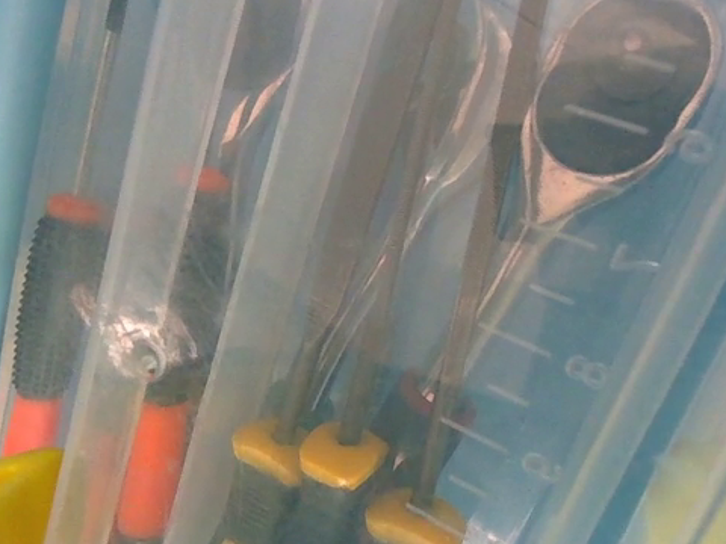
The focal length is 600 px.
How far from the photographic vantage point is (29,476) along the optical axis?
79 mm

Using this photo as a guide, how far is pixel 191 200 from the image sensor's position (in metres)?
0.127

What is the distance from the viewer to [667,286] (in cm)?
9.9

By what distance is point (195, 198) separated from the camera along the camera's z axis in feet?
0.415

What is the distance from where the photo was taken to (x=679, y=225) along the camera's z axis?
99mm

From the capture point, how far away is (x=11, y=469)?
0.081 metres

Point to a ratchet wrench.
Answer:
(619,77)

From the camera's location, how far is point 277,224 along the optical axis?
0.123 metres
